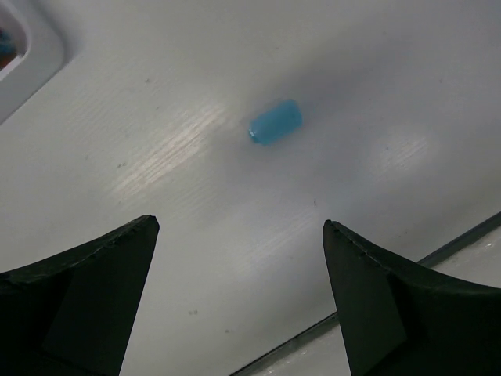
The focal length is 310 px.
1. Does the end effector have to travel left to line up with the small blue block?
no
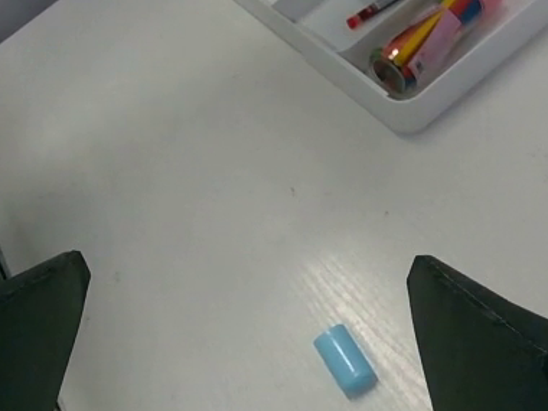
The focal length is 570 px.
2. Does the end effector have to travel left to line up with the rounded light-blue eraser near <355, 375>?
no
